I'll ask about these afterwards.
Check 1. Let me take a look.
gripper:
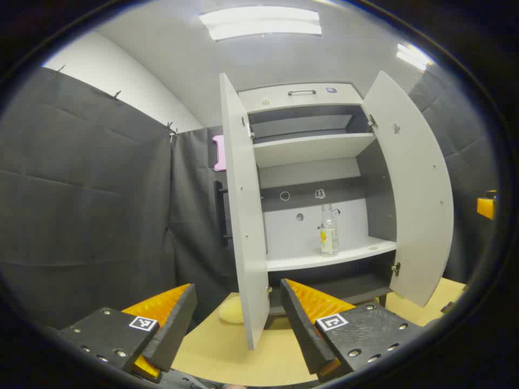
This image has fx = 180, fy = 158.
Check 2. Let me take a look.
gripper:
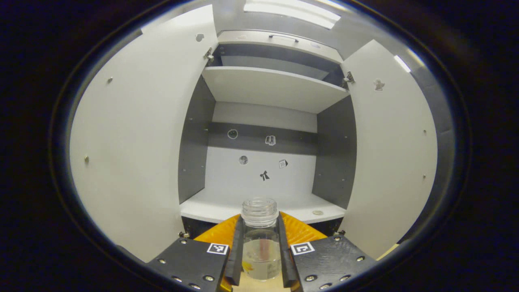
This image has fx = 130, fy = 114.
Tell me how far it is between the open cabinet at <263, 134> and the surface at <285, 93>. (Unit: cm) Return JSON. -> {"estimate_cm": 22.1}
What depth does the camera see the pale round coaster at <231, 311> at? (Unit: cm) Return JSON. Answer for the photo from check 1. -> {"estimate_cm": 64.2}
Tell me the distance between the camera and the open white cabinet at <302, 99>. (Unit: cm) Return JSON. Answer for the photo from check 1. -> {"estimate_cm": 60.5}
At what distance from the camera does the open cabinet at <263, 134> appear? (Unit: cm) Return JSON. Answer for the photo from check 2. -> {"estimate_cm": 56.4}
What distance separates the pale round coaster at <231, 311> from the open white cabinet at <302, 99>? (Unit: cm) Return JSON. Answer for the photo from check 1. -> {"estimate_cm": 112.4}
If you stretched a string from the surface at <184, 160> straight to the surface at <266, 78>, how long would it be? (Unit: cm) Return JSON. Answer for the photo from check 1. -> {"estimate_cm": 196.7}
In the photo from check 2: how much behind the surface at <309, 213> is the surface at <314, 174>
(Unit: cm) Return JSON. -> {"estimate_cm": 26.1}
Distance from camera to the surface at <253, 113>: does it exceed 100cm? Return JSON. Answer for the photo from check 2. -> {"estimate": false}
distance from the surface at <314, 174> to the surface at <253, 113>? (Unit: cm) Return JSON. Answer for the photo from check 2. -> {"estimate_cm": 44.1}
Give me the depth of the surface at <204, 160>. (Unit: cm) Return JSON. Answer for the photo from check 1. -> {"estimate_cm": 124.3}
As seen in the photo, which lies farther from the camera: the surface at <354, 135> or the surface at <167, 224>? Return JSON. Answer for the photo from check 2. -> {"estimate": "surface at <354, 135>"}
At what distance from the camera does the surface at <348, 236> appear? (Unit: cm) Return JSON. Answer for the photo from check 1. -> {"estimate_cm": 75.8}
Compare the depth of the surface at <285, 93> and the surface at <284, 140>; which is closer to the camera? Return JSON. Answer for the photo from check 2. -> {"estimate": "surface at <285, 93>"}
